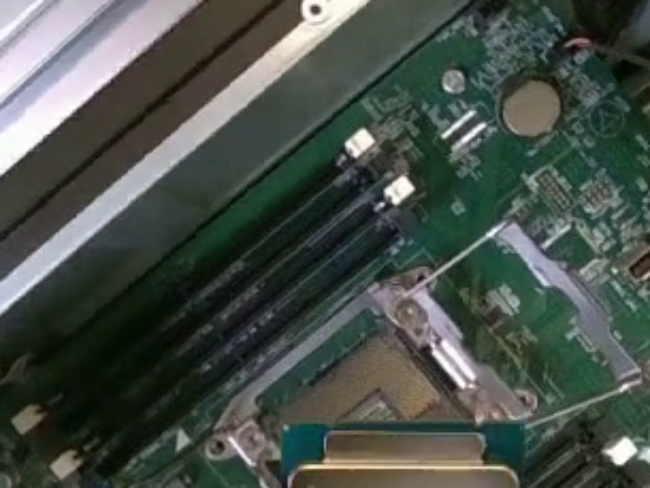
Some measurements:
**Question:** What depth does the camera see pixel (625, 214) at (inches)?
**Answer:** 11.5 inches

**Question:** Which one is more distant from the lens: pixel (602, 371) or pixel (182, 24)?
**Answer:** pixel (602, 371)

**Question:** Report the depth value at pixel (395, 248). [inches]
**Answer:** 11.6 inches

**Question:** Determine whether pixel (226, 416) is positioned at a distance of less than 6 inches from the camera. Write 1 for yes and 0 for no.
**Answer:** 0

